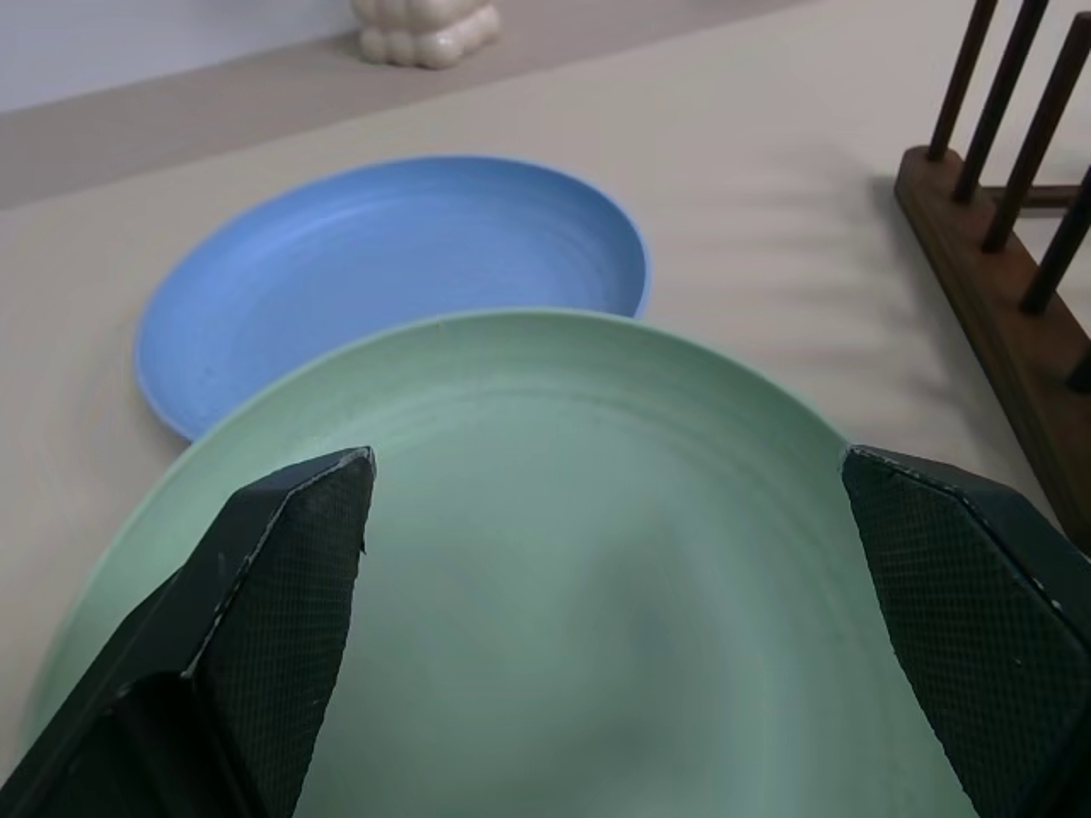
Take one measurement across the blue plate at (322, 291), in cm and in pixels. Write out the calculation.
Physical size: about 18.8 cm
Opposite edges: (134, 344), (618, 208)
Apparent size = sqrt((618 - 134)^2 + (344 - 208)^2) = 503 px
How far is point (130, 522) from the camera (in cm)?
15.7
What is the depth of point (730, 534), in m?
0.170
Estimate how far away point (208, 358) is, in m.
0.242
